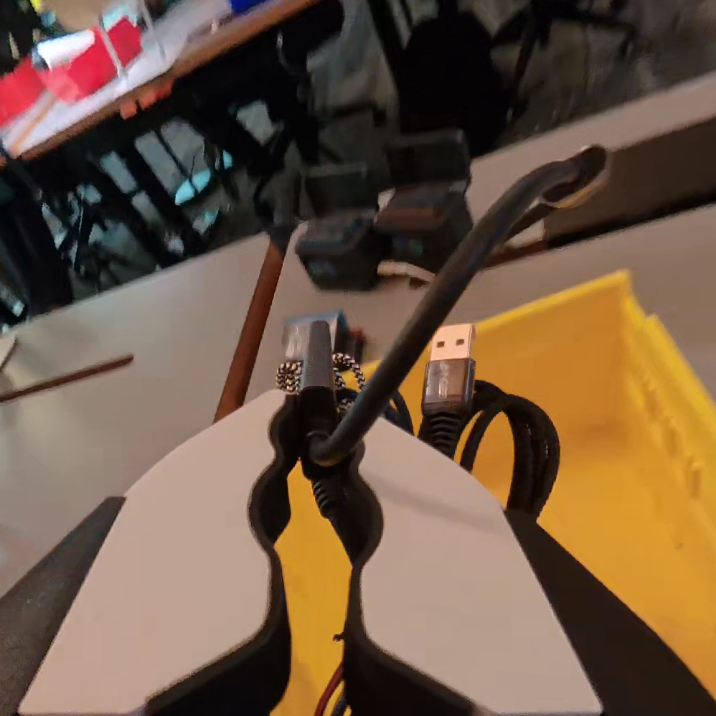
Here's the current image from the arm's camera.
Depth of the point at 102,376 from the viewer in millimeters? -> About 659 mm
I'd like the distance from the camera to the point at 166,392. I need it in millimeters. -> About 581 mm
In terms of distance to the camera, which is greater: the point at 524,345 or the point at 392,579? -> The point at 524,345
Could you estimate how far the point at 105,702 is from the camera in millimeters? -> About 58 mm
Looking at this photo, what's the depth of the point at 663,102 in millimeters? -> About 572 mm
